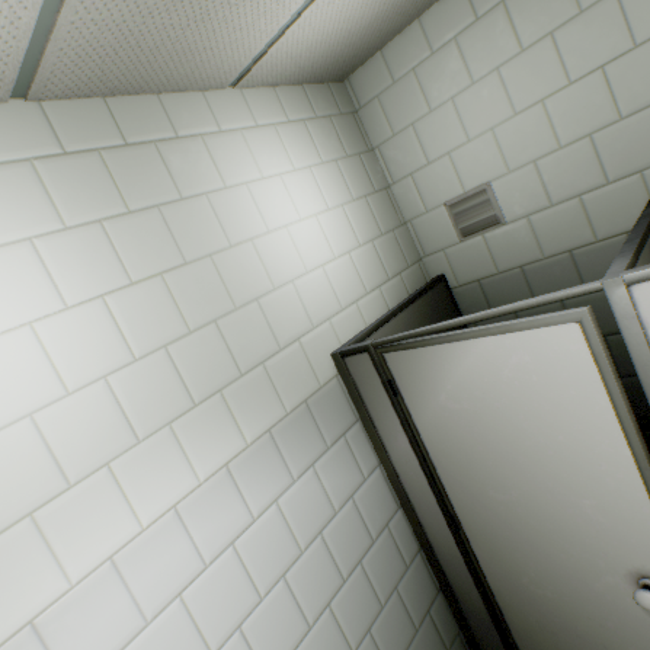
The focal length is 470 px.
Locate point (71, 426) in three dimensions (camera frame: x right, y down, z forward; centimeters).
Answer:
(-78, 32, 134)

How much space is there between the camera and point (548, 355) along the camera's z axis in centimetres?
152

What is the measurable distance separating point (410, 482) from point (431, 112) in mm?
1997

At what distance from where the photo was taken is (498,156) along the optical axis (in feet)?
8.64

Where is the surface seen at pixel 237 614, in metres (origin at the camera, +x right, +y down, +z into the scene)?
(-0.32, 1.03, 1.59)

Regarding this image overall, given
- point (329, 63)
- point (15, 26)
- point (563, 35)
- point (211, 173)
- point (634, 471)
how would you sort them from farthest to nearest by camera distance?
point (329, 63) → point (563, 35) → point (211, 173) → point (634, 471) → point (15, 26)

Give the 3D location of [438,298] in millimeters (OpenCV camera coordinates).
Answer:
(664, -151, 2917)

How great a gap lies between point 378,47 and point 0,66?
2013 millimetres

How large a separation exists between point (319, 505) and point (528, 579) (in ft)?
2.94

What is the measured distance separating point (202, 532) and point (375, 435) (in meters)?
0.94

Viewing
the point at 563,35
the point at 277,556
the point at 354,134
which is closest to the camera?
the point at 277,556

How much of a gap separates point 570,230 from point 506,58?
0.91m

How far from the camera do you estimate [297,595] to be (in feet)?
5.89

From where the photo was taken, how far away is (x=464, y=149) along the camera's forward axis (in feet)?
8.89

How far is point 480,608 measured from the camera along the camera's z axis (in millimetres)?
2255

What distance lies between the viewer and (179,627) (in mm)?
1436

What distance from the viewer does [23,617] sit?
3.75 ft

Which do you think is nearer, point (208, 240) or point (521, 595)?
point (208, 240)

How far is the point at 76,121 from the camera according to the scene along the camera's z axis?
160 cm

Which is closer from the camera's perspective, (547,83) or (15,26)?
(15,26)

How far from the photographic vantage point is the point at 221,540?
1617mm

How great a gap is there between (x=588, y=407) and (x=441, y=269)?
166cm

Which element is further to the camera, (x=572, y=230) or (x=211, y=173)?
(x=572, y=230)
